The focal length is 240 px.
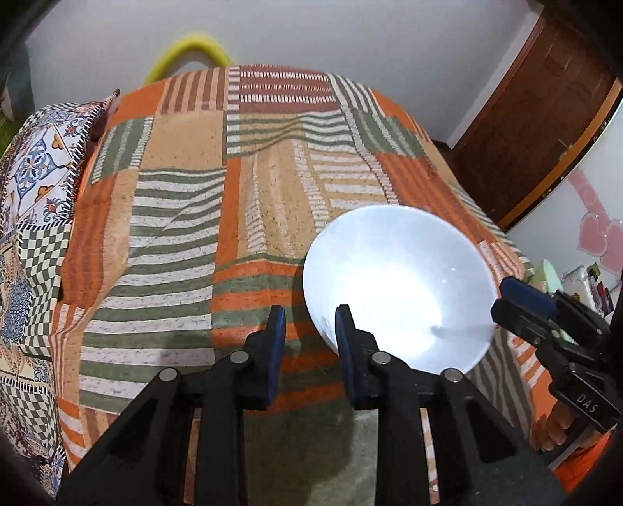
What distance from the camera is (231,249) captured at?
0.189 m

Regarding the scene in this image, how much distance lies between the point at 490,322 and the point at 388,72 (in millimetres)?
1505

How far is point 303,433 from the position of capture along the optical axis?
0.122 meters

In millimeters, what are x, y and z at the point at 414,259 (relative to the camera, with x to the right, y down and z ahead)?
(88, 7, 195)

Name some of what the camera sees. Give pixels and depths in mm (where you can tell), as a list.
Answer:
- patterned pillow [42,155]
- white bowl [396,288]: 189 mm

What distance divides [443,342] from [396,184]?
0.213m

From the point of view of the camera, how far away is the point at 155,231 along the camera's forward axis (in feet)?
0.719

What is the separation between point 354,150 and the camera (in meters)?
0.325

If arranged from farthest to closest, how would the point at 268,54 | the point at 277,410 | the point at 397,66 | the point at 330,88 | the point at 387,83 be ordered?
1. the point at 387,83
2. the point at 397,66
3. the point at 268,54
4. the point at 330,88
5. the point at 277,410

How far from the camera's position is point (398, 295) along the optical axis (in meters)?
0.186

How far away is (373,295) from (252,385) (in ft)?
0.441

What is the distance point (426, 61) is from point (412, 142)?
1313mm

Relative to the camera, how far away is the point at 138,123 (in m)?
0.262

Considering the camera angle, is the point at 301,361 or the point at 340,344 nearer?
the point at 340,344

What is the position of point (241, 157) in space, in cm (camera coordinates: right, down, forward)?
(-9.7, -12.9, 29.8)

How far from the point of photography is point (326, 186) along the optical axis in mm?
260

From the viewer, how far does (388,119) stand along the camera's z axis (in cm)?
40.1

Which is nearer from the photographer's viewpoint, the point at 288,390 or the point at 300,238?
the point at 288,390
